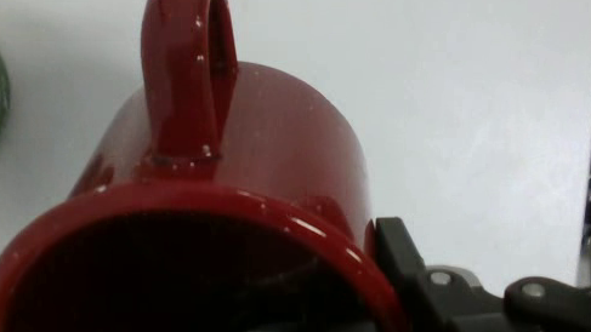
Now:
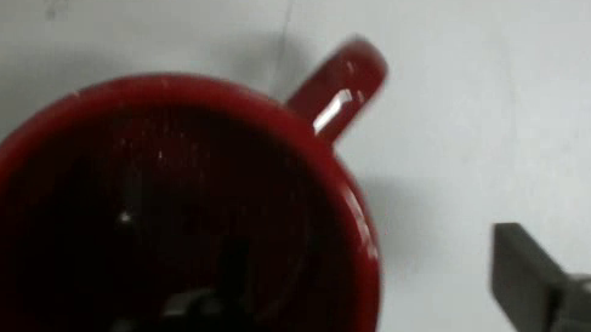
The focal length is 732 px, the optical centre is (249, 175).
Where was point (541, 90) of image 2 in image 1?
[432, 24]
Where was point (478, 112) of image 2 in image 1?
[388, 39]
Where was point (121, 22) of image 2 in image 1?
out of view
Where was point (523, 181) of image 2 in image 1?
[421, 90]
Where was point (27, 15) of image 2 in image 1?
out of view
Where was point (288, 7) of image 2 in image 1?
out of view
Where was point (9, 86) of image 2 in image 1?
[54, 20]
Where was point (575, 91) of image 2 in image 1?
[457, 24]
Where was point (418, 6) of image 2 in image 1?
out of view
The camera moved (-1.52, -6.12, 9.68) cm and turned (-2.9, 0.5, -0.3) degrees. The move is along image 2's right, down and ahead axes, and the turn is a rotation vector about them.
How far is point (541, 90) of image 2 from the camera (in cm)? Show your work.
Same point in image 1: (432, 24)
Lens distortion: small
Corrected for the turn = (432, 24) rotated by (2.9, -0.5, 0.3) degrees = (428, -14)
Shift in x = 428 - 541 = -113 px
Pixels from centre = 428 - 249 = 179 px
Depth = (focal length · move right - pixels from centre · move ahead) / shift = (732 · (-1.52) - 179 · 9.68) / (-113) = (-1112.64 - 1732.72) / (-113) = -2845.36 / (-113) = 25.2 cm
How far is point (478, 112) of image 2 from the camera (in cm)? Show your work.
Same point in image 1: (388, 39)
Lens distortion: small
Corrected for the turn = (388, 39) rotated by (2.9, -0.5, 0.3) degrees = (384, 1)
Shift in y = 1 - 112 = -111 px
Pixels from centre = 1 - 175 = -174 px
Depth = (focal length · move down - pixels from centre · move ahead) / shift = (732 · (-6.12) - (-174) · 9.68) / (-111) = (-4479.84 - (-1684.32)) / (-111) = -2795.52 / (-111) = 25.2 cm
